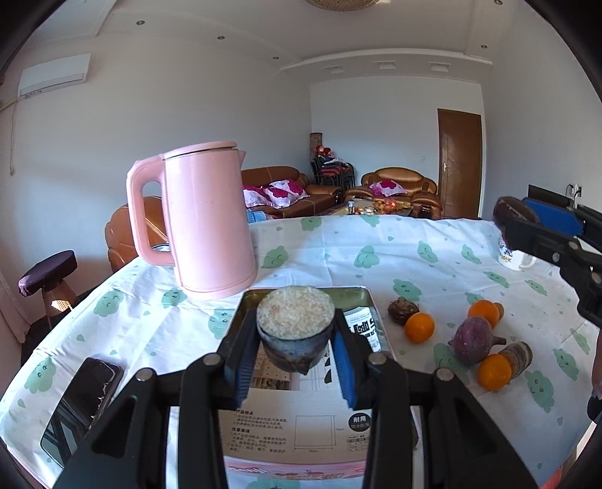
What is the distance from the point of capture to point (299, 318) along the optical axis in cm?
9.7

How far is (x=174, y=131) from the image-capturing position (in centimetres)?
204.0

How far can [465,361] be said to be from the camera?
17.2 cm

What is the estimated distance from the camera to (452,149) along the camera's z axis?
3.078m

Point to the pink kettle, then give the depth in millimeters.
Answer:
(205, 222), 301 millimeters

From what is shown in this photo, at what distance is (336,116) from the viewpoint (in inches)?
155.43

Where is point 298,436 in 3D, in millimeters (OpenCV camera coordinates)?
(3, 141, 141)

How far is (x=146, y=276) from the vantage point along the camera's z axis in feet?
1.179

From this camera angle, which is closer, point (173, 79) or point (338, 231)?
point (338, 231)

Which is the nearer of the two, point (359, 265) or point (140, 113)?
point (359, 265)

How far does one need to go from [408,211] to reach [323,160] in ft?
7.836

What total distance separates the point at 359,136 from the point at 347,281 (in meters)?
4.405

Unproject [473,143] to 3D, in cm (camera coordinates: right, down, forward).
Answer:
(320.3, -205.0, 280.8)

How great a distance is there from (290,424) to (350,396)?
124mm

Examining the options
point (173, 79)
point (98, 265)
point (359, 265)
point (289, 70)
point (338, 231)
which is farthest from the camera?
point (289, 70)

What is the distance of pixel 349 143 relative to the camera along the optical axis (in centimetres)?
403.1

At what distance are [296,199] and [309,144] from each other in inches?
84.80

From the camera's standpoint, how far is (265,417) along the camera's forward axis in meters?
0.158

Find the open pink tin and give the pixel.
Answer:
(301, 440)
